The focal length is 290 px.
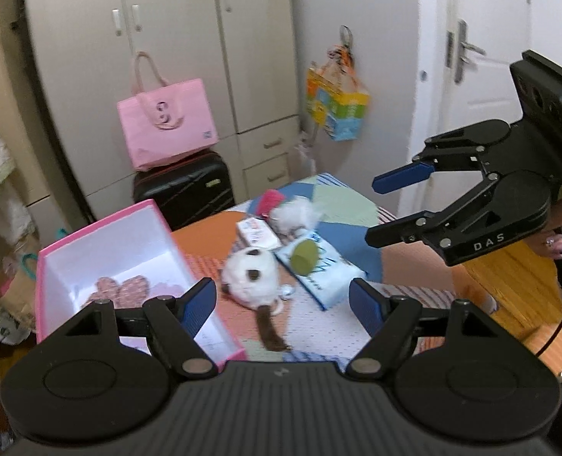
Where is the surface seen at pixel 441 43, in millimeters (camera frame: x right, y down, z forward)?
(501, -564, 649)

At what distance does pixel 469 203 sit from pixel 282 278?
299 millimetres

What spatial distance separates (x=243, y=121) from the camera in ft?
3.899

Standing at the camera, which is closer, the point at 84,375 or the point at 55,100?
the point at 84,375

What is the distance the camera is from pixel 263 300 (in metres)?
0.351

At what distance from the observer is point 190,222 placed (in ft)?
3.337

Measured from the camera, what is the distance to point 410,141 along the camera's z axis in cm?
83.5

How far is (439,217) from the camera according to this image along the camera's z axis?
0.533 feet

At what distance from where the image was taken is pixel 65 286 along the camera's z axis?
36.3cm

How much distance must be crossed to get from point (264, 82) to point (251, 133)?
0.788 ft

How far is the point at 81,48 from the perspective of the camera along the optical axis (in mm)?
640

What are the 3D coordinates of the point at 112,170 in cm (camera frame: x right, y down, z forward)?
(-64.8, -21.4, 95.0)

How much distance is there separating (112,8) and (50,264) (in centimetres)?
87.1

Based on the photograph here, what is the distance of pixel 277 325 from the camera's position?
353 millimetres

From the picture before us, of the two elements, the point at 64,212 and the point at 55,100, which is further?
the point at 64,212

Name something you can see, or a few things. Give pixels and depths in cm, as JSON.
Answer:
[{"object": "green ball", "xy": [304, 258], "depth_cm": 38.2}, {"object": "pale blue pack", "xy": [320, 274], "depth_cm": 39.2}, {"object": "patchwork bed", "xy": [338, 204], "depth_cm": 53.6}, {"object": "small carton", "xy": [258, 229], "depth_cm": 46.5}, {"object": "white fluffy toy", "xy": [296, 213], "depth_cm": 44.9}, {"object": "white plush", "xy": [251, 276], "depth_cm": 34.2}]

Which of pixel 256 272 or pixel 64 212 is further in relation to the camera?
pixel 64 212

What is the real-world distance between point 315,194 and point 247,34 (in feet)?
2.741
